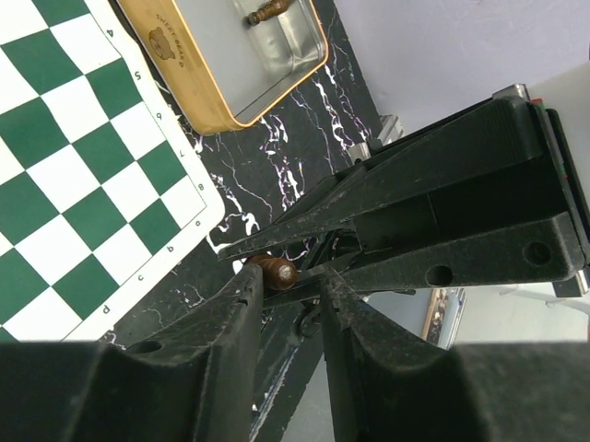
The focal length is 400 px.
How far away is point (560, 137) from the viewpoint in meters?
0.14

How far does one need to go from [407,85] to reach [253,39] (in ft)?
0.98

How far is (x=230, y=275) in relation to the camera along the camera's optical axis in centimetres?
41.6

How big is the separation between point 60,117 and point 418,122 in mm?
561

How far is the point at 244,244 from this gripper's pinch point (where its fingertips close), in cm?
2.6

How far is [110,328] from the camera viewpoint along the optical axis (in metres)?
0.32

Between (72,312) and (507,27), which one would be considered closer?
(72,312)

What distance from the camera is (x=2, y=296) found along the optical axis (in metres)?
0.26

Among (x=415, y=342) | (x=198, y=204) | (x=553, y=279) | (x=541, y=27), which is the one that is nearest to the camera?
(x=415, y=342)

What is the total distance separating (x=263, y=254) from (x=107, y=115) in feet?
0.75

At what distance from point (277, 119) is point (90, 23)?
219mm

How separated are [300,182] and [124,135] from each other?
0.766 feet

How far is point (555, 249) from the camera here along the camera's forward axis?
0.421 ft

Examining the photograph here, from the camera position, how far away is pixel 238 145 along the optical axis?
0.42 meters

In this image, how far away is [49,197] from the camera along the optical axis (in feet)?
0.93

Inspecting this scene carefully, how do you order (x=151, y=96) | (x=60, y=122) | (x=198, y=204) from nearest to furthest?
(x=60, y=122) < (x=151, y=96) < (x=198, y=204)

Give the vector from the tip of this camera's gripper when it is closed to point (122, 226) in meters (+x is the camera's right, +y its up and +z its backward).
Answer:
(-0.139, 0.014, -0.175)

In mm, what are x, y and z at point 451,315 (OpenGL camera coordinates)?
(343, -207, -869)

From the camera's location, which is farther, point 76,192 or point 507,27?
point 507,27

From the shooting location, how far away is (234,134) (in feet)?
1.38

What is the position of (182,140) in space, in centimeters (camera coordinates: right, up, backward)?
(-10.3, 7.4, -36.9)

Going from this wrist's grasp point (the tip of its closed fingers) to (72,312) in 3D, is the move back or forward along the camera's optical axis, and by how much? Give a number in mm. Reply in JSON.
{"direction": "forward", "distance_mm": 145}

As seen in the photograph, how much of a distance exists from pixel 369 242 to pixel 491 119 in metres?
0.07

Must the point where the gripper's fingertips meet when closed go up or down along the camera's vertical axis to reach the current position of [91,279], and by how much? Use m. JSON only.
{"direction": "down", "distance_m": 0.026}

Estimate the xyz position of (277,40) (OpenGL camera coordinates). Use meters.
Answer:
(-0.021, 0.213, -0.469)

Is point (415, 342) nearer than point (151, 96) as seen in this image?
Yes

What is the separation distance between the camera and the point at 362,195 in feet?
0.50
